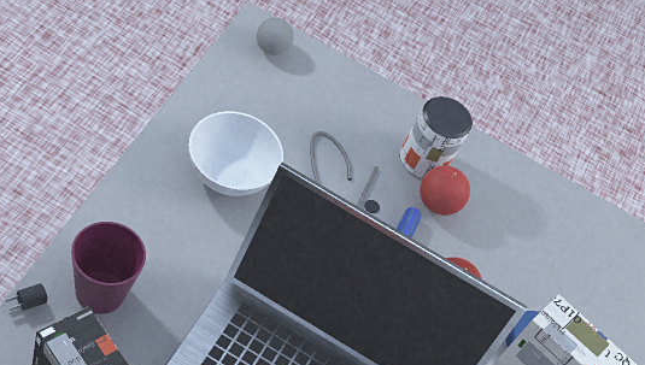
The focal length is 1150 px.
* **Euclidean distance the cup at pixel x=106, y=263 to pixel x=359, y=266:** 0.32 m
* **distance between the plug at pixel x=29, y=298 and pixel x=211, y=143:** 0.36 m
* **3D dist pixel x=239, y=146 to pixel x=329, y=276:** 0.29 m
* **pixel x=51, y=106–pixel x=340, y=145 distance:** 0.90 m
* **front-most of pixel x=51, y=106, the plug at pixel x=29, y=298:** The plug at pixel x=29, y=298
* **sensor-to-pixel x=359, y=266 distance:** 1.41 m
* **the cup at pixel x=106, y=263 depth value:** 1.46 m
